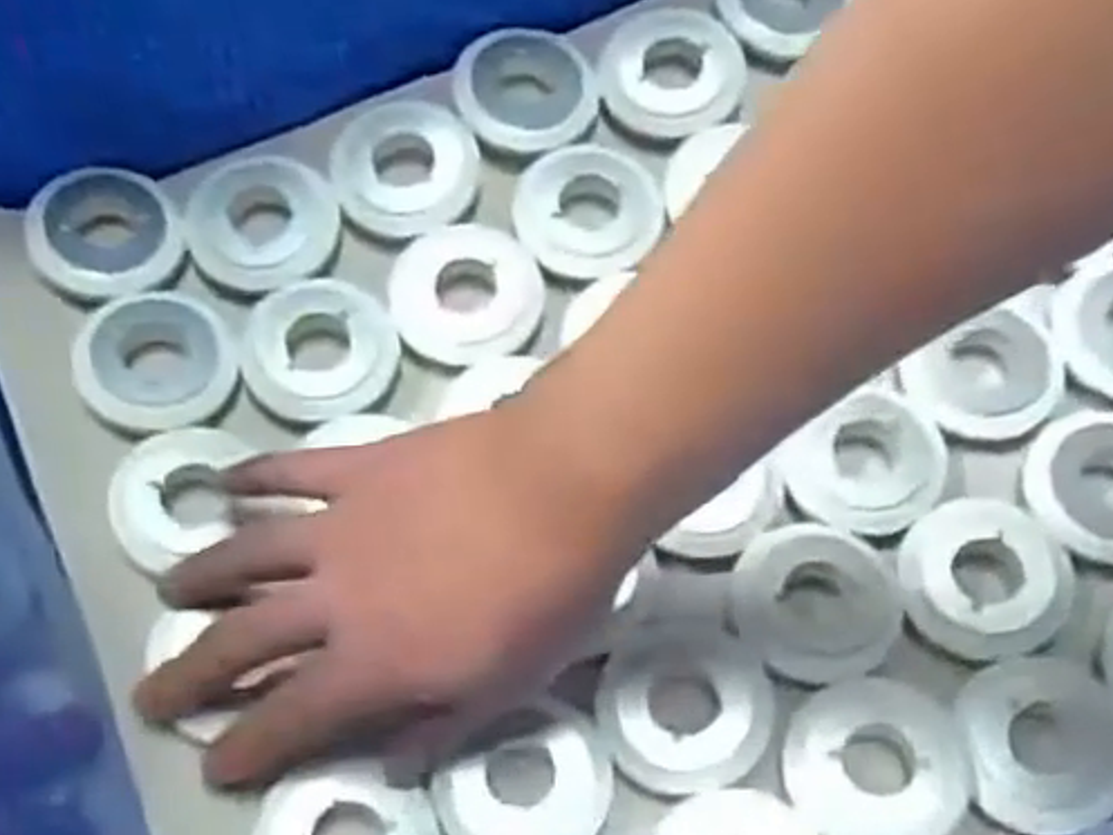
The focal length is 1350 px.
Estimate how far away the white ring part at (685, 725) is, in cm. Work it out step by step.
Edge pixels: (595, 712), (776, 712)
Actual span ≈ 6.0 cm
Span in pixels = 776 − 595 = 181 px
Depth = focal length × actual span / span in pixels = 1350 × 6.0 / 181 = 44.8 cm
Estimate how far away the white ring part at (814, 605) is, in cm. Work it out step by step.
Edge pixels: (727, 605), (902, 605)
Actual span ≈ 6.0 cm
Span in pixels = 902 − 727 = 175 px
Depth = focal length × actual span / span in pixels = 1350 × 6.0 / 175 = 46.3 cm
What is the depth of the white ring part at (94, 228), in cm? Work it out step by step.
Edge pixels: (23, 234), (182, 234)
Actual span ≈ 5.9 cm
Span in pixels = 182 − 23 = 159 px
Depth = focal length × actual span / span in pixels = 1350 × 5.9 / 159 = 50.1 cm
